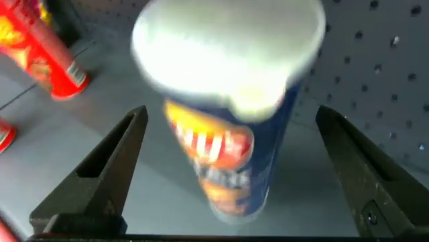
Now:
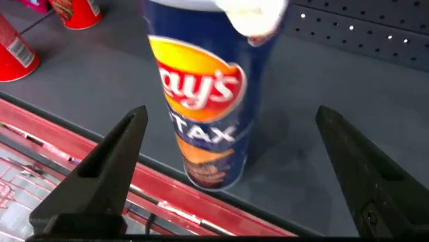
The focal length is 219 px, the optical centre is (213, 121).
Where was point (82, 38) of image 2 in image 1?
[62, 109]
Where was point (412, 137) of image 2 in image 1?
out of view
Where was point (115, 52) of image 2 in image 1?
[86, 130]
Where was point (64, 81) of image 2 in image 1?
[25, 166]
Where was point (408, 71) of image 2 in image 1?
out of view
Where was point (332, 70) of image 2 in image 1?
[335, 178]
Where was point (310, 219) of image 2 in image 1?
out of view
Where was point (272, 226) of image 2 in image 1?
out of view
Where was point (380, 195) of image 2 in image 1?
on the gripper
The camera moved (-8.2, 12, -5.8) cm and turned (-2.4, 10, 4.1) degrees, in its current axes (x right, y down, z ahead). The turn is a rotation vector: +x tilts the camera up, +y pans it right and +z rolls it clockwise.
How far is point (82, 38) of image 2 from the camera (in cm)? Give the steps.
In image 1: (62, 109)
Lens distortion: small
Without the rotation = (62, 109) rotated by (2.4, -10, -4.1) degrees = (-4, 111)
Shift in x = -4 - 82 = -86 px
Pixels from centre = -4 - 213 = -217 px
Depth = (focal length * move right - pixels from centre * move ahead) / shift = (219 * (-8.2) - (-217) * (-5.8)) / (-86) = (-1795.8 - 1258.6) / (-86) = -3054.4 / (-86) = 35.5 cm
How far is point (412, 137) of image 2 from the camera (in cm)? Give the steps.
In image 1: out of view, so can't triangulate
Depth by eye: about 26.2 cm
